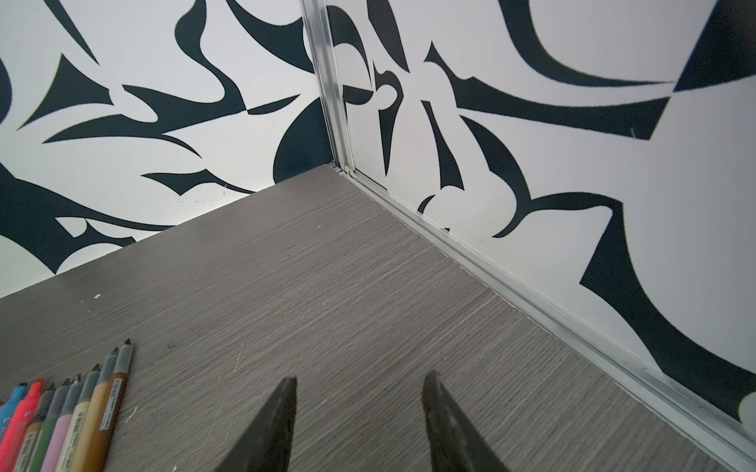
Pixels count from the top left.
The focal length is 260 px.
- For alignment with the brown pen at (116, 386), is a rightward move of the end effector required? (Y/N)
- N
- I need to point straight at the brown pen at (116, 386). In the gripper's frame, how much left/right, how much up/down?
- Go 0.225 metres to the left and 0.138 metres down.
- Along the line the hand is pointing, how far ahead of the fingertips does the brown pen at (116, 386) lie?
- About 0.102 metres along the axis.
